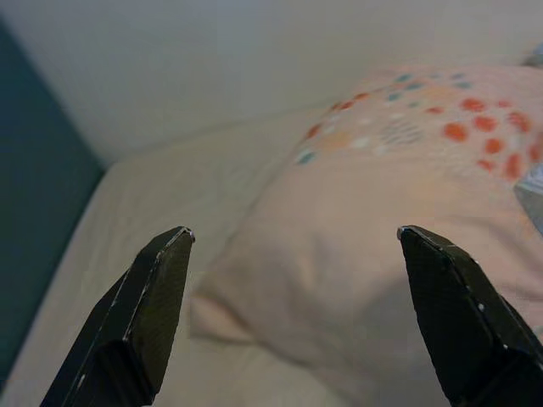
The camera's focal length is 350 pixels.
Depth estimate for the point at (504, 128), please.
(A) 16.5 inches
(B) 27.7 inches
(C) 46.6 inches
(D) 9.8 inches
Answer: (A) 16.5 inches
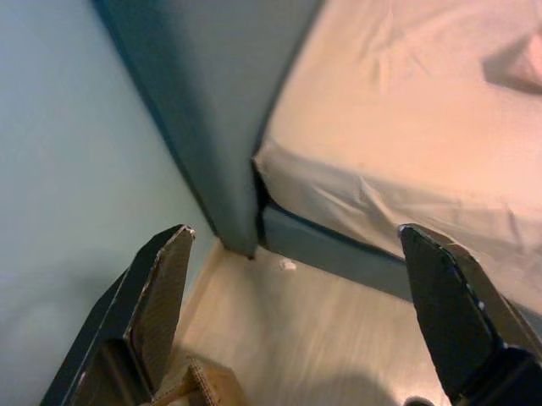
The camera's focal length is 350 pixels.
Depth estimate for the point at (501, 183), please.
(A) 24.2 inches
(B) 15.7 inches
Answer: (B) 15.7 inches
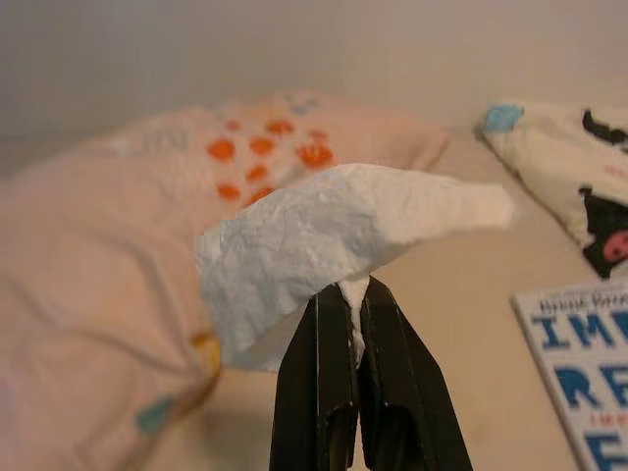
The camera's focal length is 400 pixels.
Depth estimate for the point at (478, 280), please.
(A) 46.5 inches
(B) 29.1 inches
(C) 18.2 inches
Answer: (C) 18.2 inches
